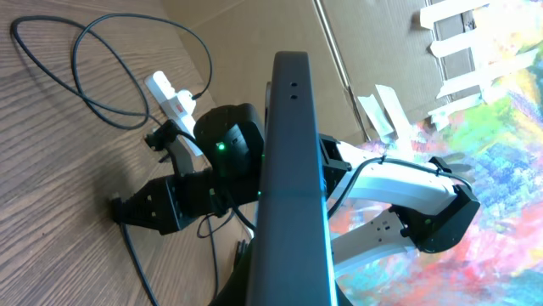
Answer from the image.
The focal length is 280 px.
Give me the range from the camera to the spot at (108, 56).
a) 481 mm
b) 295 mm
a
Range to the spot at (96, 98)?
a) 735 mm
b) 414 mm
b
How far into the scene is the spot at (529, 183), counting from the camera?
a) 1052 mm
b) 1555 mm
a
